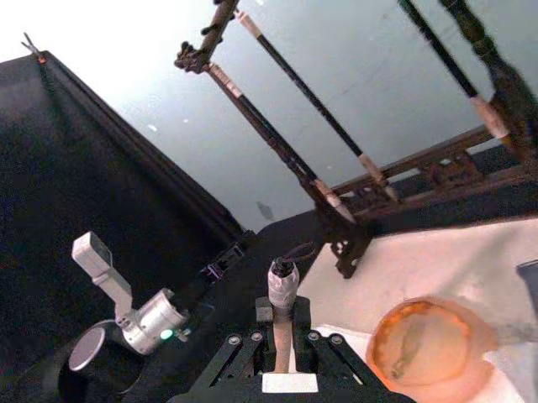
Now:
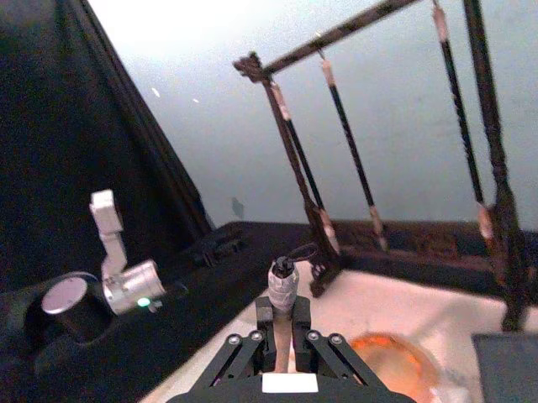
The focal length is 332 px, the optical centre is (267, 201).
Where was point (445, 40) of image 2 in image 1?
out of view
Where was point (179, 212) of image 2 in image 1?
[214, 234]
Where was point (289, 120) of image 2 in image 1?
[242, 96]
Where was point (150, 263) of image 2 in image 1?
[162, 292]
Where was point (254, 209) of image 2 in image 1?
[279, 206]
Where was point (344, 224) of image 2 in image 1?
[345, 187]
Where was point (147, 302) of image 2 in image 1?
[170, 333]
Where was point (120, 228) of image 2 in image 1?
[109, 267]
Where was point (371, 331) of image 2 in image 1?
[408, 299]
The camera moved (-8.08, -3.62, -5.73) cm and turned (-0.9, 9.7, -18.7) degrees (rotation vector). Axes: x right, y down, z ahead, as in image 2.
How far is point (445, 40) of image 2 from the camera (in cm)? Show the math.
In image 1: out of view, so can't triangulate
Depth ≈ 27.6 cm
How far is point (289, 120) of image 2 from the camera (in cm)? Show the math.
In image 1: (242, 96)
Lens distortion: small
With the camera's turn undone = (242, 96) rotated by (0.9, -9.7, 18.7) degrees = (222, 77)
Disparity in x = 222 - 289 = -67 px
Pixels from centre = 222 - 267 = -45 px
Depth = (focal length * move right - pixels from centre * move ahead) / disparity = (332 * (-8.08) - (-45) * (-5.73)) / (-67) = (-2682.56 - 257.85) / (-67) = -2940.41 / (-67) = 43.9 cm
